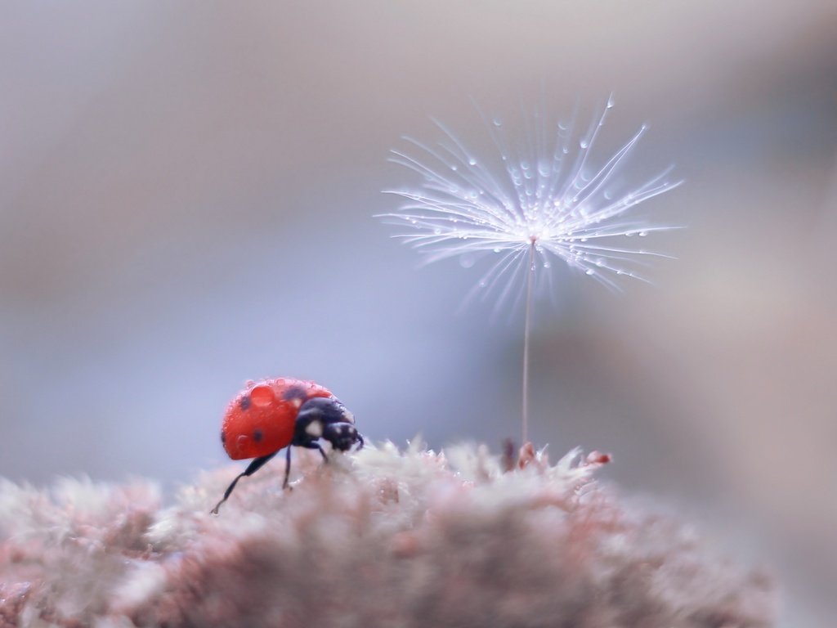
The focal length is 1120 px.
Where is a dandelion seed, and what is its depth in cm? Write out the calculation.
Position in the image: (527, 209)
Endpoints: (387, 192), (670, 227)
Size in pixels = sqrt((670 - 387)^2 + (227 - 192)^2) = 285 px
Actual size: about 1.5 cm
Distance from the camera = focal length * actual size / size in pixels = 1120 * 1.5 / 285 = 5.9 cm
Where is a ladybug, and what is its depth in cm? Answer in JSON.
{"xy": [284, 423], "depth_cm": 5.2}
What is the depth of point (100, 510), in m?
0.050
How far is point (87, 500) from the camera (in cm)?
5.1
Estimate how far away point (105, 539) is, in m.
0.048
